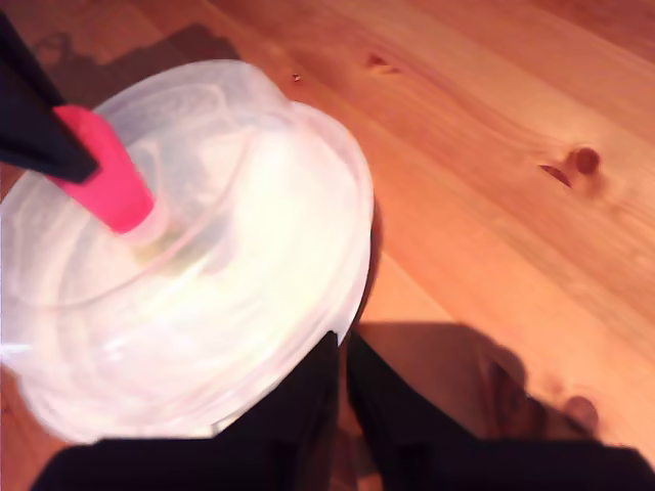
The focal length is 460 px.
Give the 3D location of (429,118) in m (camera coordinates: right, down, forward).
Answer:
(0.058, -0.078, 0.285)

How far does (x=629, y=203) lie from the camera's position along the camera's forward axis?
9.17 inches

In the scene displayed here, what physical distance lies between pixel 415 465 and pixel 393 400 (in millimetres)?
29

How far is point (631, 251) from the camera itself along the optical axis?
222 millimetres

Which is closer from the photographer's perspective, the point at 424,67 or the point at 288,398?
the point at 288,398

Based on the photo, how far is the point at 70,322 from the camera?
0.195 metres

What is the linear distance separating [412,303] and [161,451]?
0.620 feet

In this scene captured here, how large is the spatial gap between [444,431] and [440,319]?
0.151m

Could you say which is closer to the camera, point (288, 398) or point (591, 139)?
point (288, 398)

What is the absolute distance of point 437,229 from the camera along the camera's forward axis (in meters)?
0.250

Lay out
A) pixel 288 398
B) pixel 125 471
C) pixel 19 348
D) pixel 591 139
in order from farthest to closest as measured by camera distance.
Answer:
pixel 591 139 > pixel 19 348 > pixel 288 398 > pixel 125 471

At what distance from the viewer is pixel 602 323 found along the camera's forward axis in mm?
211

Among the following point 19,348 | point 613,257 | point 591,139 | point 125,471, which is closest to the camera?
point 125,471

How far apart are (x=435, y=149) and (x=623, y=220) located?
0.103 meters

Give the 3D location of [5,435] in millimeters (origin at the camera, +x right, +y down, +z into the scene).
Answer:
(-180, 105, 255)

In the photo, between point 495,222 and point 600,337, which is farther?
point 495,222

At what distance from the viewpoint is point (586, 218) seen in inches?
9.23

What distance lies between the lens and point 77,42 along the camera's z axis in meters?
0.405

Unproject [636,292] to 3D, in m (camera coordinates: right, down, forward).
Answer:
(0.138, 0.022, 0.214)

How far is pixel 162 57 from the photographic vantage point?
369 mm

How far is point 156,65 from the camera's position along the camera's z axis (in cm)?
36.6

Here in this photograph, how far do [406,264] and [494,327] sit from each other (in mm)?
53

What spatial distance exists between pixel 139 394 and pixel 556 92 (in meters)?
0.270
